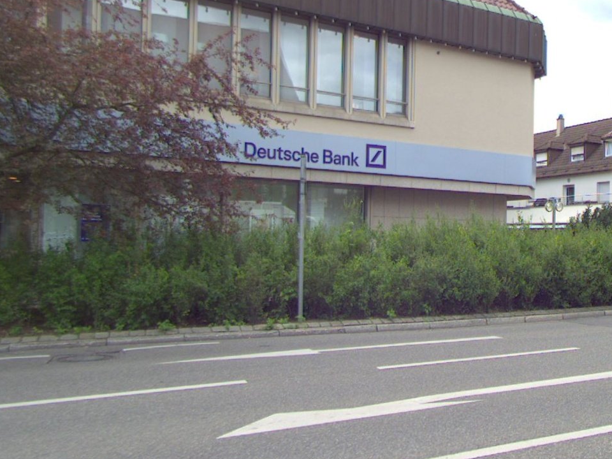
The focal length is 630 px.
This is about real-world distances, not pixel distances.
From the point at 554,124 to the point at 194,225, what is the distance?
139 ft

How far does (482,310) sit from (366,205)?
23.3 ft

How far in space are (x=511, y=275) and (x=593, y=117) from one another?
37.7 meters

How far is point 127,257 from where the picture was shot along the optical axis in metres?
11.1

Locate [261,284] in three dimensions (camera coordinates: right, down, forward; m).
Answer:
(-0.68, 0.86, 10.60)

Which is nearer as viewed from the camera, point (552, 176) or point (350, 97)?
point (350, 97)

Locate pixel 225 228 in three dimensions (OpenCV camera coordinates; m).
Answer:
(-1.44, -0.02, 12.21)

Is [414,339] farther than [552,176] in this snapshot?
No

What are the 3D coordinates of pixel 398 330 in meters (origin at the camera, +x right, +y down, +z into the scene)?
(1.46, 1.53, 9.78)

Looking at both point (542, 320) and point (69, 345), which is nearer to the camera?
point (69, 345)

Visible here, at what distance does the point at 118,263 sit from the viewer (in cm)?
1042

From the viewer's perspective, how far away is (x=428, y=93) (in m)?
17.9

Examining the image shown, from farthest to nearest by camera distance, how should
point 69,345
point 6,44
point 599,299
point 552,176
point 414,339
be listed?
point 552,176 → point 599,299 → point 6,44 → point 69,345 → point 414,339

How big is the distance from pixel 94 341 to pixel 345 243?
15.9 feet

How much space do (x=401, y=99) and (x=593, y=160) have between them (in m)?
26.3

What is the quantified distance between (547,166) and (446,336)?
37579mm

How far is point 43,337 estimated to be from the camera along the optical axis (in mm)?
9337

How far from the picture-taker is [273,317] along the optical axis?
10.4m

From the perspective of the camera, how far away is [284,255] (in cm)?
1184

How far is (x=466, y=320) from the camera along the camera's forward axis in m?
10.9

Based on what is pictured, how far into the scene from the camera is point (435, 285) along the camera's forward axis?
1144 centimetres

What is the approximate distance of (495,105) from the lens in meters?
18.8

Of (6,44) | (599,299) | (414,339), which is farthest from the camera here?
(599,299)
